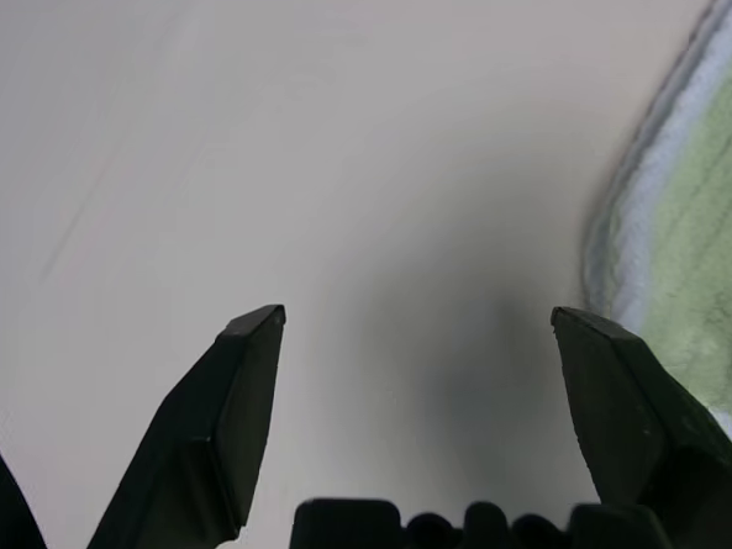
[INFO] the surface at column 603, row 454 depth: 95 mm
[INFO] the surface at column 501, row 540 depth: 61 mm
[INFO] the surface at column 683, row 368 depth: 178 mm
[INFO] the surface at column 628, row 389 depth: 87 mm
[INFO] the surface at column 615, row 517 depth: 62 mm
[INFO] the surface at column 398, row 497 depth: 224 mm
